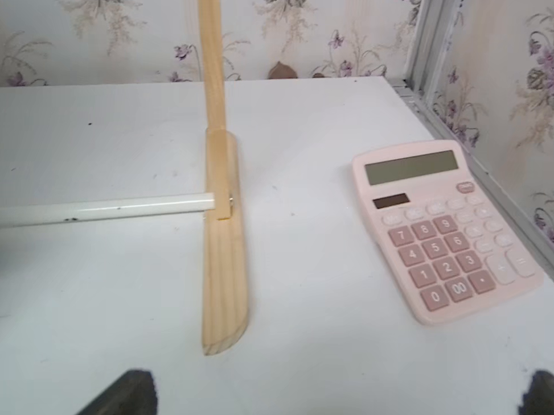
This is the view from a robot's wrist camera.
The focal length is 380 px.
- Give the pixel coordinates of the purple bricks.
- The camera can't see the purple bricks from here.
- Which way must you shift to be aligned with the pink calculator at (x=446, y=230): left or right? Tell me briefly.
- It's right for the pink calculator at (x=446, y=230).
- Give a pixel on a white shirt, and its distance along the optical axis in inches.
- This photo doesn't show any white shirt.
